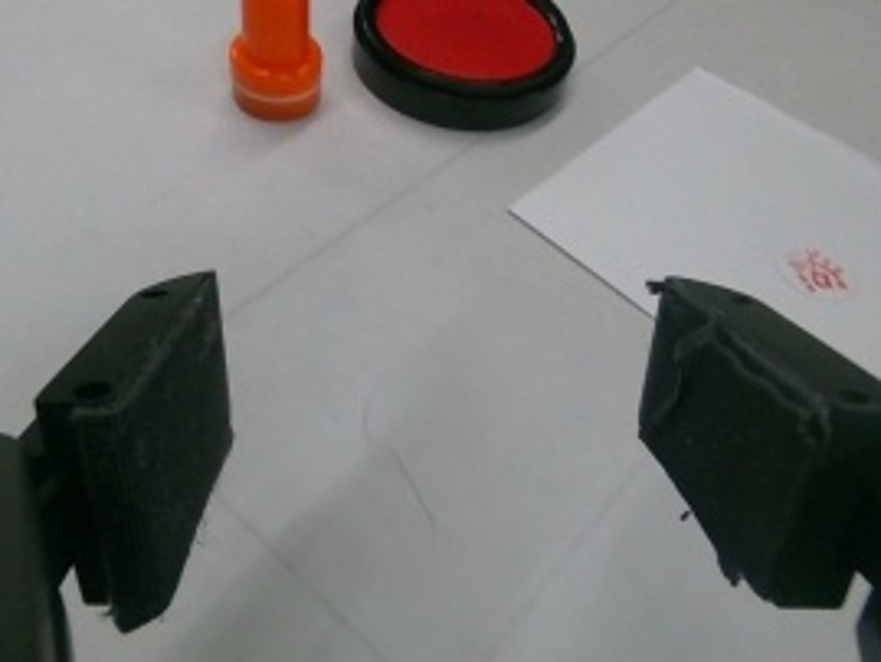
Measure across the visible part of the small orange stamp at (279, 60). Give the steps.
Physical size ~ 2.5 cm
Opposite edges: (230, 60), (322, 60)
Apparent size = 322 - 230 = 92 px
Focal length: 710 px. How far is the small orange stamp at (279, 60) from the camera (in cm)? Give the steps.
Depth = focal length * physical size / apparent size = 710 * 2.5 / 92 = 19.3 cm
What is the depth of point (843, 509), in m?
0.078
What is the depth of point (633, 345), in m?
0.174
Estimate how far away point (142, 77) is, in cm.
20.6
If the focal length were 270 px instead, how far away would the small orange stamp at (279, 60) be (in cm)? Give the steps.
Depth = focal length * physical size / apparent size = 270 * 2.5 / 92 = 7.3 cm
